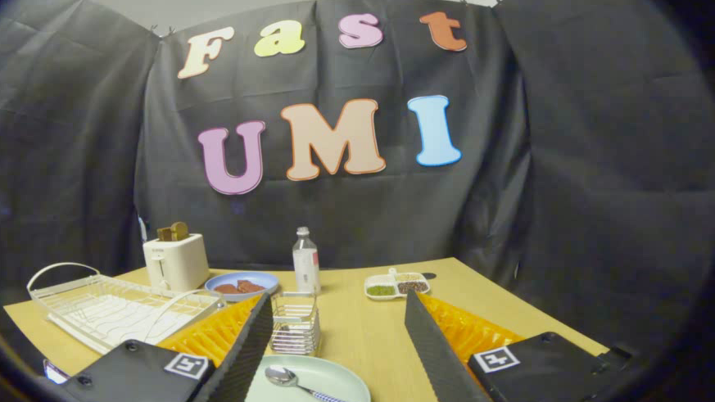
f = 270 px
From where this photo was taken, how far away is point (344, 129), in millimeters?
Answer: About 968 mm.
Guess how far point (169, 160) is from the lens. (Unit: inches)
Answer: About 35.9 in.
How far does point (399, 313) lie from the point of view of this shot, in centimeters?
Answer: About 47.8 cm.
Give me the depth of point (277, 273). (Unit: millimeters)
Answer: About 782 mm.
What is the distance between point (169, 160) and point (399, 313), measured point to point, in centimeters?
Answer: About 106.7 cm.
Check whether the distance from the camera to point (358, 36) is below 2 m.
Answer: Yes.
